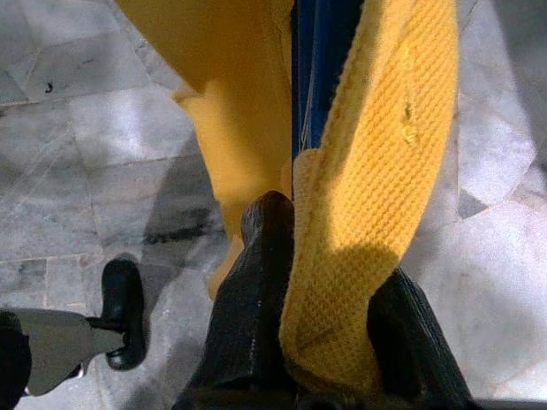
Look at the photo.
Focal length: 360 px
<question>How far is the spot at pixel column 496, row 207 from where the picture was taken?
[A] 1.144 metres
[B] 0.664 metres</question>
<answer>B</answer>
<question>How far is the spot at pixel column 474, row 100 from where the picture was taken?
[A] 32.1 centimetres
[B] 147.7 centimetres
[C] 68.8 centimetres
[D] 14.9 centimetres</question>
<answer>C</answer>
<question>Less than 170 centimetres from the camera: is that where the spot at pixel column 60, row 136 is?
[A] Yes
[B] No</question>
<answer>A</answer>
